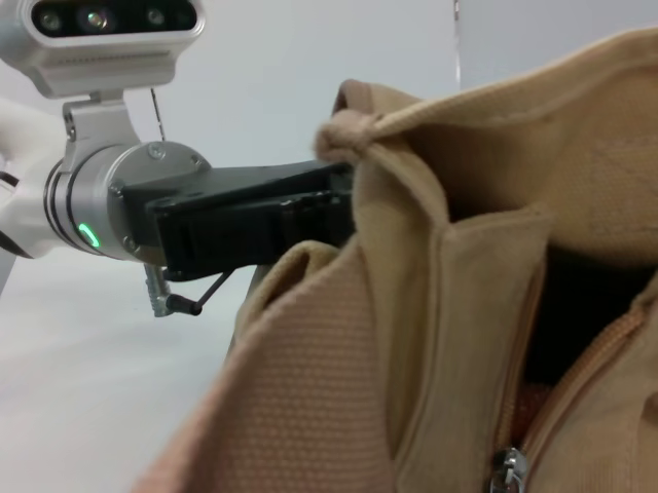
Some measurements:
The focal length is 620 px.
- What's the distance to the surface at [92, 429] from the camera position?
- 470 millimeters
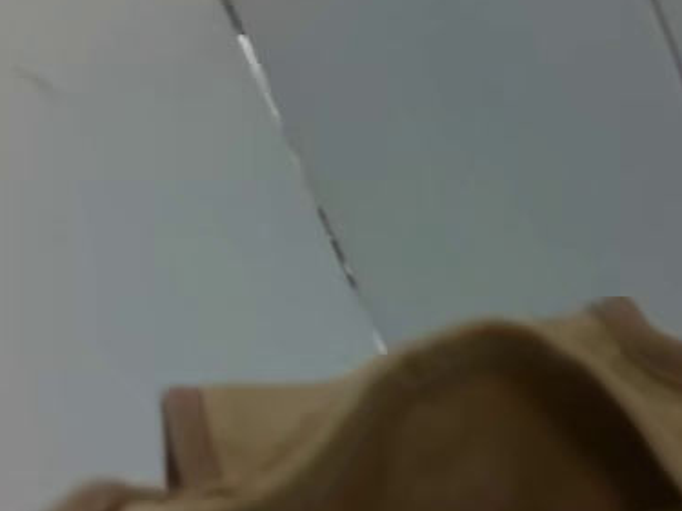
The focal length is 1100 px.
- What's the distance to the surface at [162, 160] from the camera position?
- 835 millimeters
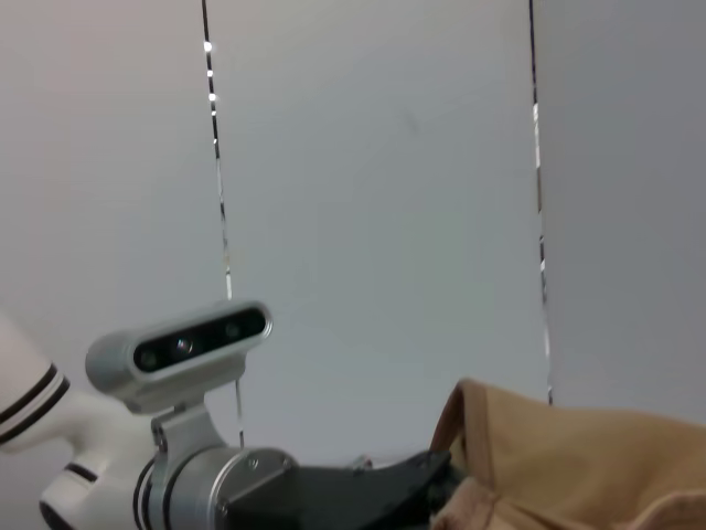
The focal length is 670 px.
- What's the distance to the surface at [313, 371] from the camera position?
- 816 millimeters
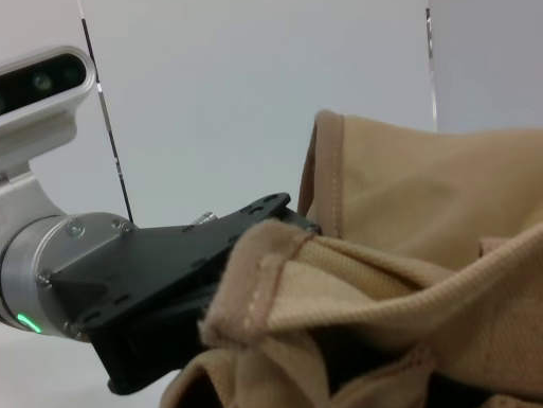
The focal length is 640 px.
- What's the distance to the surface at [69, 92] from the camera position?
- 280 millimeters
